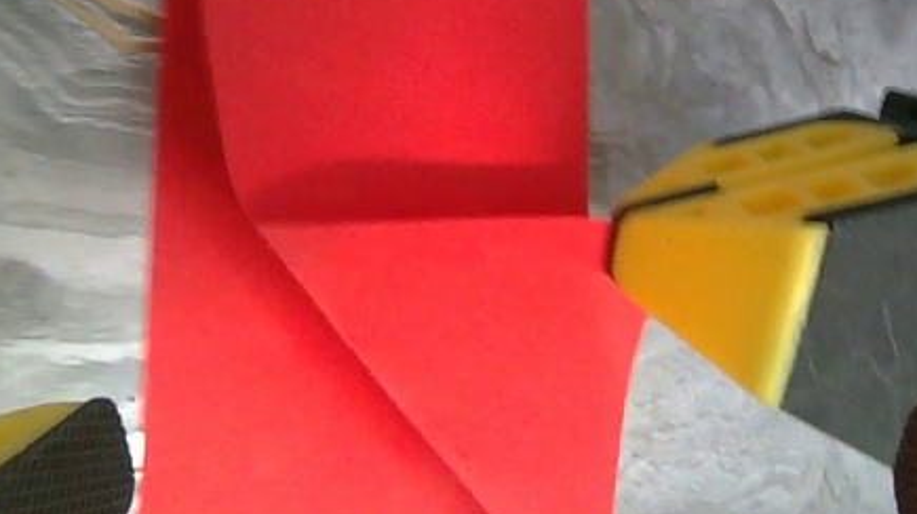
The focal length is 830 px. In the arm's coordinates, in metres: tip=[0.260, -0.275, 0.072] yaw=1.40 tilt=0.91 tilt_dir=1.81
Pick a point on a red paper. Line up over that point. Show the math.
Red paper: at (388, 352)
Where the gripper would land: (228, 328)
Gap right in the picture ≈ 0.033 m
Gap up in the picture ≈ -0.014 m
Picture right, in the arm's axes = (cos(yaw), sin(yaw)) = (cos(1.40), sin(1.40)) = (0.170, 0.985)
Picture up, in the arm's axes = (-sin(yaw), cos(yaw)) = (-0.985, 0.170)
Move = gap right × picture right + gap up × picture up = 0.033 × (0.170, 0.985) + (-0.014) × (-0.985, 0.170) = (0.019, 0.030) m
Goal = tip + move = (0.260, -0.275) + (0.019, 0.030) = (0.279, -0.245) m
Distance to move = √(0.019² + 0.030²) = 0.036 m
Already lined up (within 0.02 m)? 0.036 ≥ 0.02, so no
